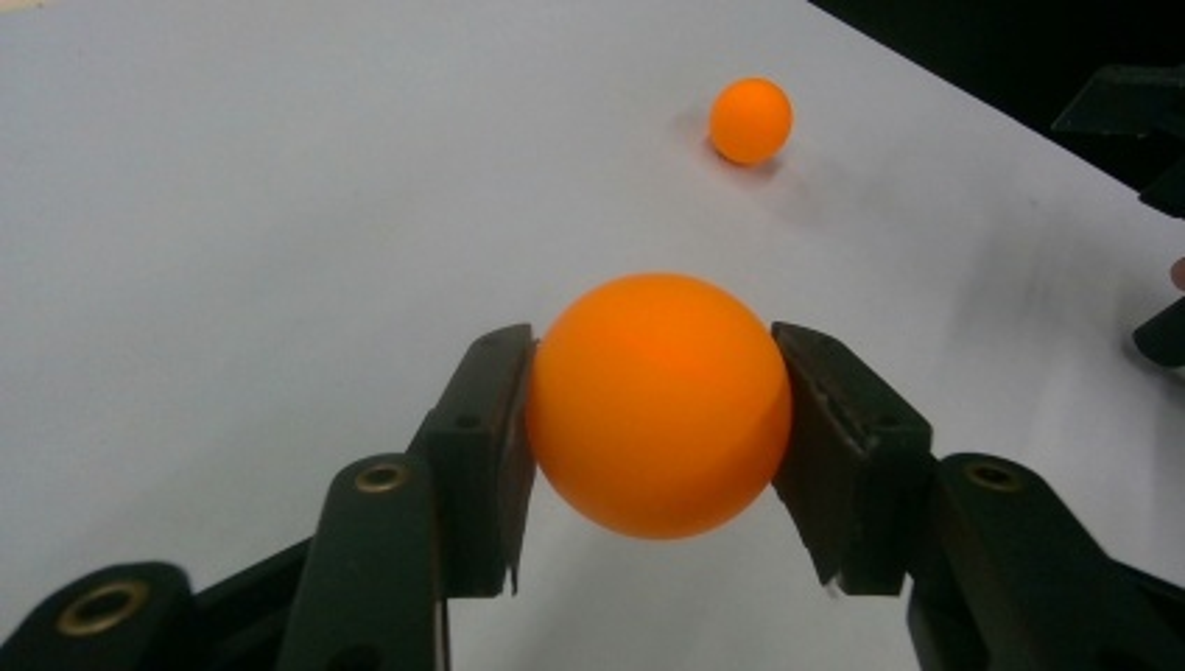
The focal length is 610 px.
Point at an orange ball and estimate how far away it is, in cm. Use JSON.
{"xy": [660, 384], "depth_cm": 7.1}
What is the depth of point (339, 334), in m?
0.204
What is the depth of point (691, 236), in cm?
27.0
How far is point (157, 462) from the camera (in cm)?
16.8
